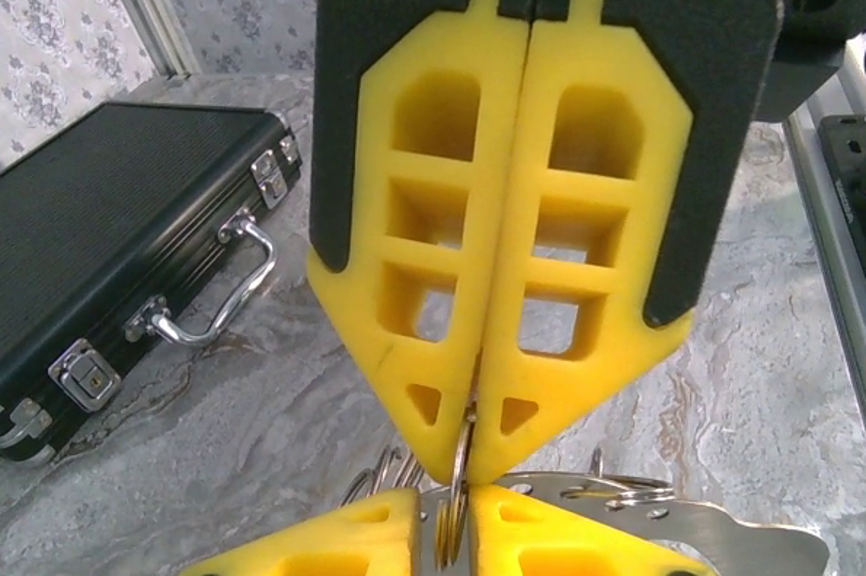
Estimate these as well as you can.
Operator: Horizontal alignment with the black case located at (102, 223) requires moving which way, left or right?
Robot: Left.
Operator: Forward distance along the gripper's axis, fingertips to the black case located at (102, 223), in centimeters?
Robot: 28.6 cm.
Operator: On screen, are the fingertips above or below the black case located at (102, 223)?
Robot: Below.
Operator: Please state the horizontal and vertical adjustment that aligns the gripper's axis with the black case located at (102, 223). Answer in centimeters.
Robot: Left: 22.0 cm, then down: 4.1 cm.
